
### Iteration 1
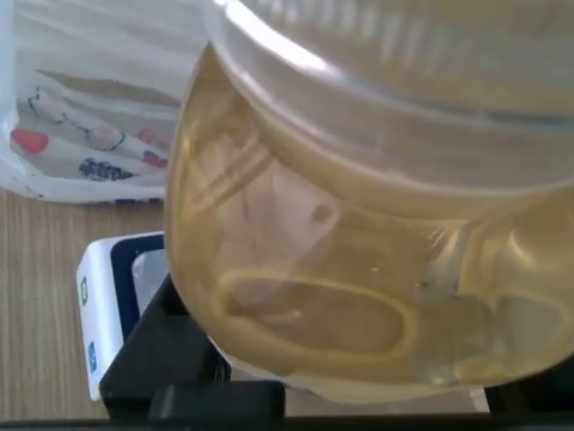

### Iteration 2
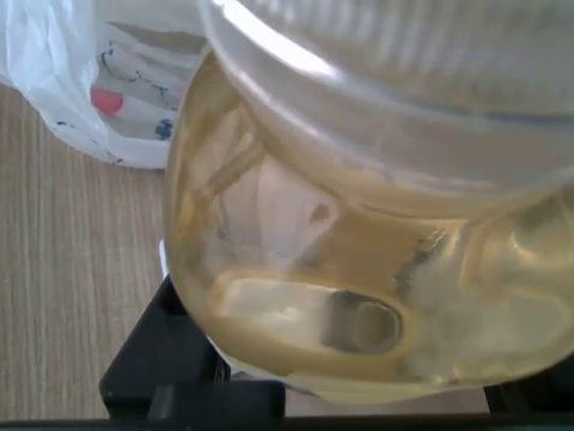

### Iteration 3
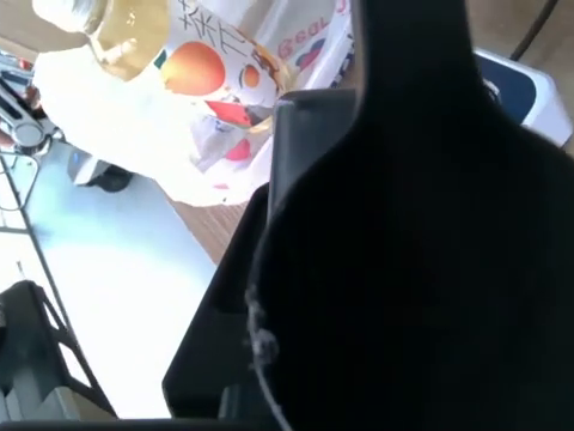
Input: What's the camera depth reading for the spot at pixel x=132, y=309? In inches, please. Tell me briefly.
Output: The camera is 64.3 inches from the spot at pixel x=132, y=309.
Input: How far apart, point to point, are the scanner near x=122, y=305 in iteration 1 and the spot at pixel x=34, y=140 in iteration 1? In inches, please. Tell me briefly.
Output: Estimated: 6.8 inches.
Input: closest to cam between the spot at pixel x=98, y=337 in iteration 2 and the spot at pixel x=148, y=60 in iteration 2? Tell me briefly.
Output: The spot at pixel x=98, y=337 in iteration 2 is closest.
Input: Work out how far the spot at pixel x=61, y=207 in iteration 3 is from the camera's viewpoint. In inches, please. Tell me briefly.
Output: I'd estimate 89.9 inches.
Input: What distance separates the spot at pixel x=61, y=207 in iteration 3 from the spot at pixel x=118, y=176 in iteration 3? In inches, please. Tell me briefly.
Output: Roughly 26.8 inches.
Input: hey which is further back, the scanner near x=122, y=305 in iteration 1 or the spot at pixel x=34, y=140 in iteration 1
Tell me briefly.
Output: The spot at pixel x=34, y=140 in iteration 1 sits farther back.
